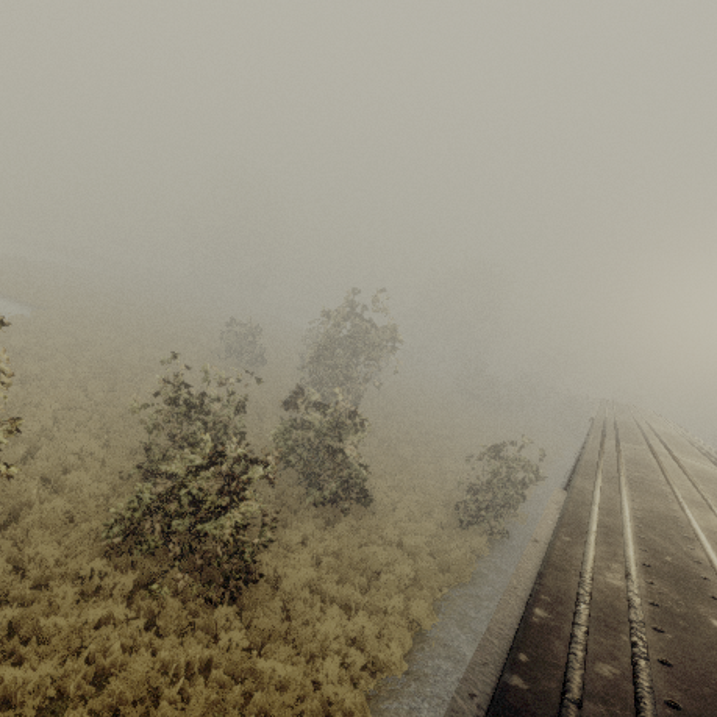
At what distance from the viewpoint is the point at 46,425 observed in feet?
44.9

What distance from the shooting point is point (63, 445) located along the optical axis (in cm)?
1276

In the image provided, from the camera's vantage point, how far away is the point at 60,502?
999 centimetres

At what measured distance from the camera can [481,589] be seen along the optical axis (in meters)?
13.1

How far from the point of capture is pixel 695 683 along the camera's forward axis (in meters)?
2.20

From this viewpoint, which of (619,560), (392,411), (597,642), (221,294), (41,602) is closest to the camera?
(597,642)

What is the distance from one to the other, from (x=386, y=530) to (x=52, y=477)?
29.8 feet

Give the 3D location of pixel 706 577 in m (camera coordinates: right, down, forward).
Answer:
(2.29, 1.46, 3.53)

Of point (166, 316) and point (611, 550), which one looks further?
point (166, 316)

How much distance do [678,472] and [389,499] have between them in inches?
403

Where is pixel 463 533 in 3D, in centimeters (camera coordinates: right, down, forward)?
(330, 570, 1639)

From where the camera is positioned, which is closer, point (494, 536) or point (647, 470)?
point (647, 470)

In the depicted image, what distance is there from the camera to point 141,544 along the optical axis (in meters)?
9.29

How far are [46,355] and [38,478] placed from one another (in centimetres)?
1102

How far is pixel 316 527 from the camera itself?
46.3 feet

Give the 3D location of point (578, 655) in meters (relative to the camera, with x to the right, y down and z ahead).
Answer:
(0.93, 1.27, 2.19)

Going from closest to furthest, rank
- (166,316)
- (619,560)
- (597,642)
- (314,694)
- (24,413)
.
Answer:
(597,642), (619,560), (314,694), (24,413), (166,316)

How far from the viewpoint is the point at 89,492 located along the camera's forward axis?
11.5 m

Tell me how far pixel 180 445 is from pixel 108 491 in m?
2.07

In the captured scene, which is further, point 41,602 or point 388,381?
point 388,381

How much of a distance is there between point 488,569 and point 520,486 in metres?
3.54

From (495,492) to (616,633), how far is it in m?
14.9
